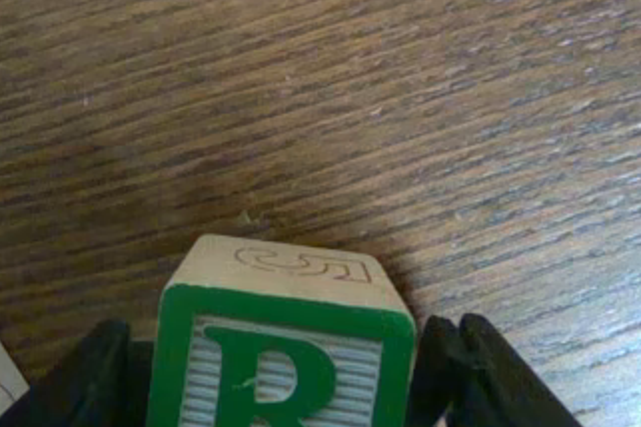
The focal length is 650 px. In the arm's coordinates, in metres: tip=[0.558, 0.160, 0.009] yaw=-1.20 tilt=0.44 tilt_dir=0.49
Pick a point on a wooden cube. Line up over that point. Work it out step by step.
Wooden cube: at (286, 338)
Spot straight below the gripper: (246, 357)
Error right in the picture ≈ 0.006 m
Error up in the picture ≈ 0.008 m
Picture right, in the arm's axes = (cos(yaw), sin(yaw)) = (cos(-1.20), sin(-1.20)) = (0.362, -0.932)
Picture up, in the arm's axes = (-sin(yaw), cos(yaw)) = (0.932, 0.362)
Move = error right × picture right + error up × picture up = 0.006 × (0.362, -0.932) + 0.008 × (0.932, 0.362) = (0.010, -0.003) m
Goal = tip + move = (0.558, 0.160) + (0.010, -0.003) = (0.568, 0.157) m
Length of the move = √(0.010² + (-0.003)²) = 0.010 m
Lined up to begin with (within 0.02 m)? 0.010 < 0.02, so yes
